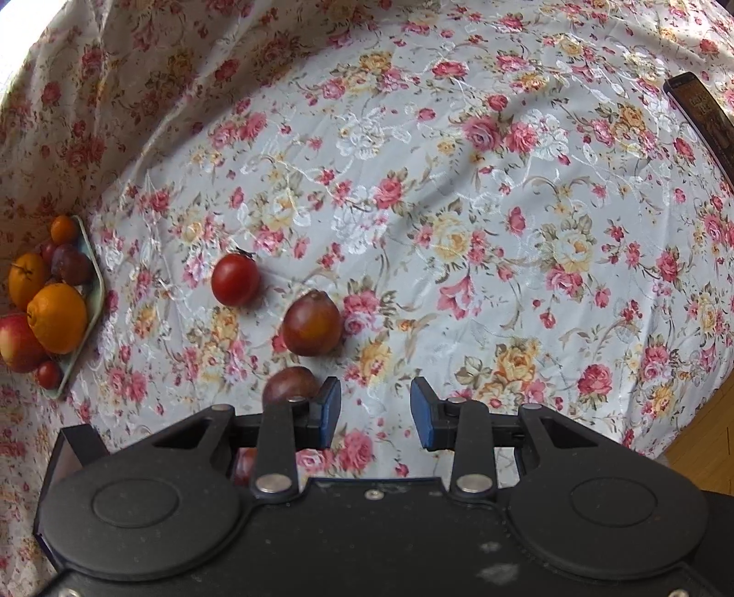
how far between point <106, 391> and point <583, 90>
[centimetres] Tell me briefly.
Somewhere around 49.3 cm.

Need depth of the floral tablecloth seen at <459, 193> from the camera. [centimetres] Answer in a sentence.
The floral tablecloth seen at <459, 193> sits about 20.9 cm away.

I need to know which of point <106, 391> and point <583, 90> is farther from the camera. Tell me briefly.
Probably point <106, 391>.

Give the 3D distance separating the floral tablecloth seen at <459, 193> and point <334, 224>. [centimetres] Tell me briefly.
Somewhere around 8.4 cm.

